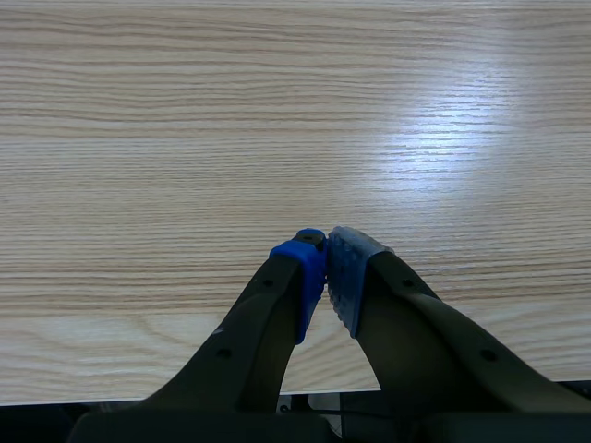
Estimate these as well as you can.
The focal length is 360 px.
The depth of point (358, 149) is 0.181 metres.
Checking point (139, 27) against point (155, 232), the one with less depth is point (155, 232).
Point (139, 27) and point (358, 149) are 0.136 metres apart.
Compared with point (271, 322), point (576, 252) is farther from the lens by 0.093 metres.
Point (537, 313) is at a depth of 0.164 metres.
